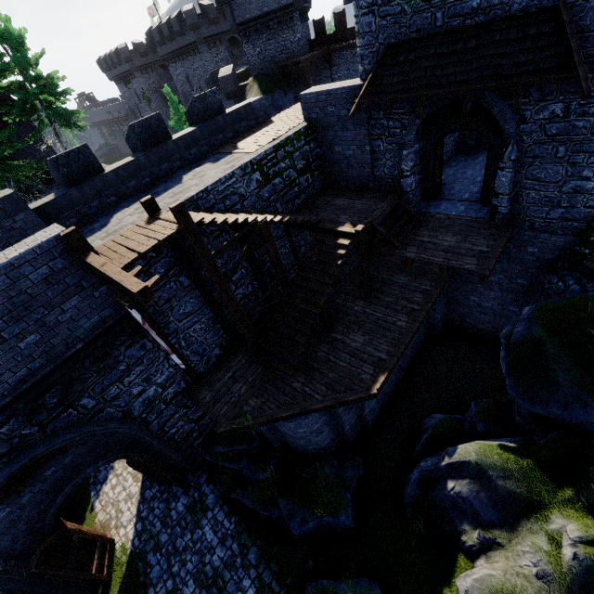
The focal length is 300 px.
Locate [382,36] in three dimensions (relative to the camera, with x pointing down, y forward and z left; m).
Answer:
(-8.06, 9.20, -2.66)

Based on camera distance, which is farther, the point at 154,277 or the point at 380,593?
the point at 380,593

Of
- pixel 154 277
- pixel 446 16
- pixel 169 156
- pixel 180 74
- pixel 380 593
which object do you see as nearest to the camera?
pixel 154 277

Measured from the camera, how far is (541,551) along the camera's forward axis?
7.14m

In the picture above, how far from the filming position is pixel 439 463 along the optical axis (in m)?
9.35

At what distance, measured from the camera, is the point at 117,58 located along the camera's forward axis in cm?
4841

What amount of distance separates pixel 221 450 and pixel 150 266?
25.4 feet

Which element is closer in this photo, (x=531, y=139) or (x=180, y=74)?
(x=531, y=139)

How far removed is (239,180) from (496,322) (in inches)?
492

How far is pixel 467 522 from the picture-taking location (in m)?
8.72

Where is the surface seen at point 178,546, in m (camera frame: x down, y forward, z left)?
(9.49, 11.31, 4.51)

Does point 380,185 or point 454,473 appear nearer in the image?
point 454,473

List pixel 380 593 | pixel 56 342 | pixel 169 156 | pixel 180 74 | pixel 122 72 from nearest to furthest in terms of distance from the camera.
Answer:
pixel 56 342 < pixel 380 593 < pixel 169 156 < pixel 180 74 < pixel 122 72

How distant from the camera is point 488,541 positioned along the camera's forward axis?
8.18 m

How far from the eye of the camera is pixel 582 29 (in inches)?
267

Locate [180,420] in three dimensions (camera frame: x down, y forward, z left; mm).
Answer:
(4915, 11781, 4620)

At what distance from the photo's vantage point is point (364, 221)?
11.1 metres

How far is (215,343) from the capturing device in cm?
1197

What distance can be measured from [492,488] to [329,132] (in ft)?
44.0

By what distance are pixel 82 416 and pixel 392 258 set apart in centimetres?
1324

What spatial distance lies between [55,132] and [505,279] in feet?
105

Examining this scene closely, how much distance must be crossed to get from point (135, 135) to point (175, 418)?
1084 centimetres

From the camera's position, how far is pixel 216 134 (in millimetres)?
13141
